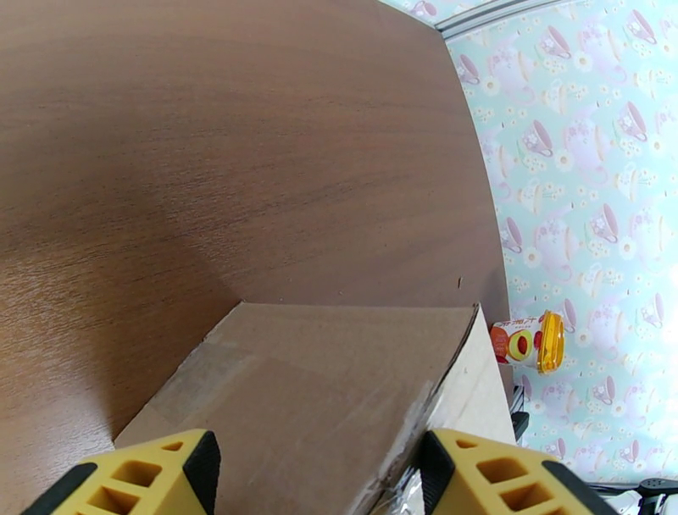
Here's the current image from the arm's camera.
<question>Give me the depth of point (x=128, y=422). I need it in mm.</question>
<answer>174 mm.</answer>
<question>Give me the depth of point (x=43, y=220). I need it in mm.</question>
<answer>150 mm.</answer>
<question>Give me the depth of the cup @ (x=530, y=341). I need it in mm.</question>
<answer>428 mm.</answer>
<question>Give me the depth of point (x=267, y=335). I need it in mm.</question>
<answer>182 mm.</answer>
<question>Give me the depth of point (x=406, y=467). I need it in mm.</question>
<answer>87 mm.</answer>
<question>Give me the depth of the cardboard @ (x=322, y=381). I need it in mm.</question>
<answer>131 mm.</answer>
